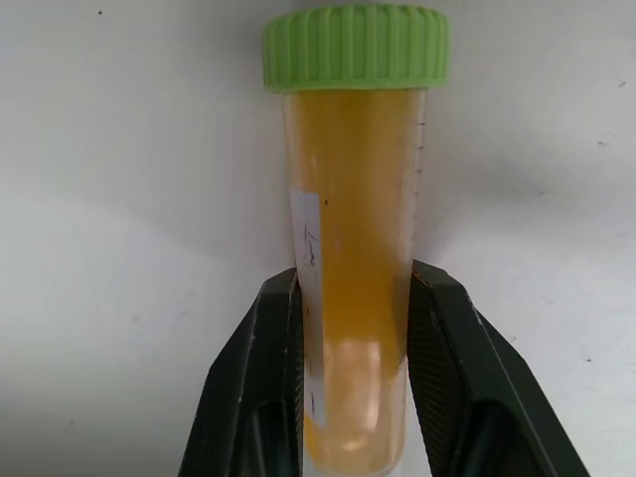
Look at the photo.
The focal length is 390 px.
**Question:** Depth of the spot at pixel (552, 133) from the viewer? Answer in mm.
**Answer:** 86 millimeters, roughly.

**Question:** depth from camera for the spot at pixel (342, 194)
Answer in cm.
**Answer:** Depth: 7.3 centimeters.

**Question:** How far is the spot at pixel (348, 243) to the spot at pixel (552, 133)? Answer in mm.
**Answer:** Just about 53 millimeters.

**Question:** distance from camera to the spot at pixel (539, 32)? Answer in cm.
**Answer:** I'd say 7.8 centimeters.

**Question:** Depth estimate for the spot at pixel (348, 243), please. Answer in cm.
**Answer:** That's 7.5 centimeters.

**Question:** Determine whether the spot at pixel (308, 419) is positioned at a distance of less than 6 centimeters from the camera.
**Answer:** no

